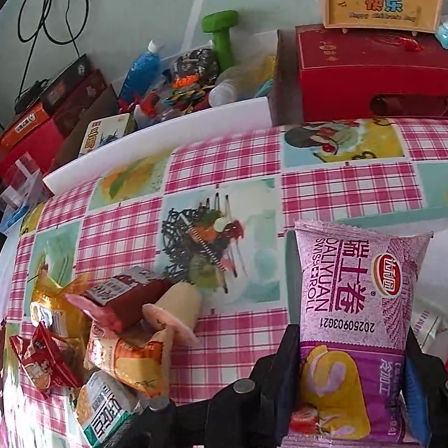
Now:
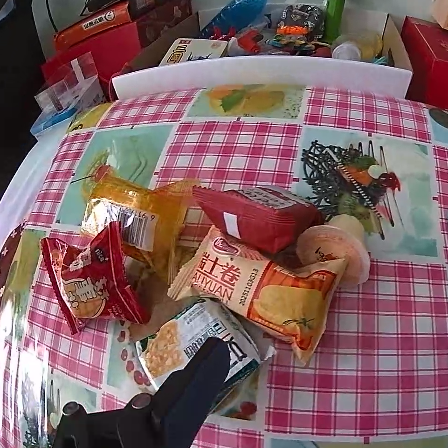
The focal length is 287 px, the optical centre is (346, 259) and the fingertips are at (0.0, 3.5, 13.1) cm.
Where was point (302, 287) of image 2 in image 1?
[137, 358]
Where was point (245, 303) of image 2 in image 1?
[112, 371]
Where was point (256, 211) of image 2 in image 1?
[94, 308]
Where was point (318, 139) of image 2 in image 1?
[174, 206]
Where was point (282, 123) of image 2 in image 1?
[148, 199]
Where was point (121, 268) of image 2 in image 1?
[55, 351]
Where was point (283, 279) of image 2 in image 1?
[125, 352]
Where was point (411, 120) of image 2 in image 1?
[261, 154]
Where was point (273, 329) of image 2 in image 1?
[134, 388]
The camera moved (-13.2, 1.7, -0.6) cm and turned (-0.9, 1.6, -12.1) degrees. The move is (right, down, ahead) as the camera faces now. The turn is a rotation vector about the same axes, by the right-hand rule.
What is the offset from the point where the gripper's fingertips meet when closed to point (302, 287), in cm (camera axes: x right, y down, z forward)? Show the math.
Same point in image 1: (137, 358)
Lens distortion: too large to triangulate
Depth: about 14.9 cm
Right of the camera = (x - centre x) * depth / focal length = (302 - 346) * 14.9 / 287 = -2.3 cm
Down from the camera = (y - centre y) * depth / focal length = (287 - 259) * 14.9 / 287 = 1.5 cm
From the fingertips = (right, down, depth) - fingertips = (-2.3, 1.5, 14.9) - (0.0, 3.5, 13.1) = (-2.3, -2.0, 1.8) cm
Is that point where the fingertips would close? no
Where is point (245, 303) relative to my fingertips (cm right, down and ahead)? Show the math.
Same point in image 1: (112, 371)
Lens distortion: too large to triangulate
Depth: about 14.5 cm
Right of the camera: about -5.4 cm
Down from the camera: about 2.3 cm
From the fingertips = (right, down, depth) - fingertips = (-5.4, 2.3, 14.5) - (0.0, 3.5, 13.1) = (-5.4, -1.2, 1.4) cm
Is that point where the fingertips would close? no
